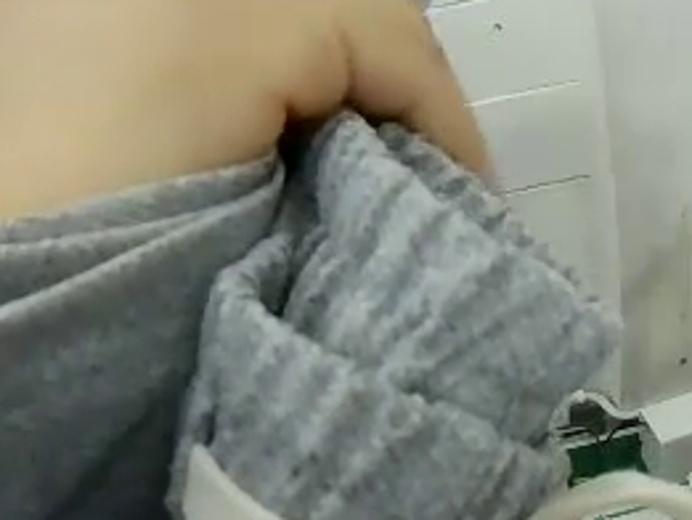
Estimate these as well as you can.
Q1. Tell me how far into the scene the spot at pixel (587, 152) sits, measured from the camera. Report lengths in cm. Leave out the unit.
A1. 178.3

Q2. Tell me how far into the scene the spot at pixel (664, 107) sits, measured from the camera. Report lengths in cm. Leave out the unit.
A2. 175.8

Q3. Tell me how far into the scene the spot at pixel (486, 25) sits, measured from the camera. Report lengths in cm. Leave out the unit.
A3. 167.9

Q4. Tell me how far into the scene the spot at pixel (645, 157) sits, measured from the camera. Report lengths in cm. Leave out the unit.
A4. 179.4

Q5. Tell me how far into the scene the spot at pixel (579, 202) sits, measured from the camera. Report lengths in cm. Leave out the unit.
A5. 182.2

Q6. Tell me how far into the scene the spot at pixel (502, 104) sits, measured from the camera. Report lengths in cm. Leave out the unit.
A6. 173.9

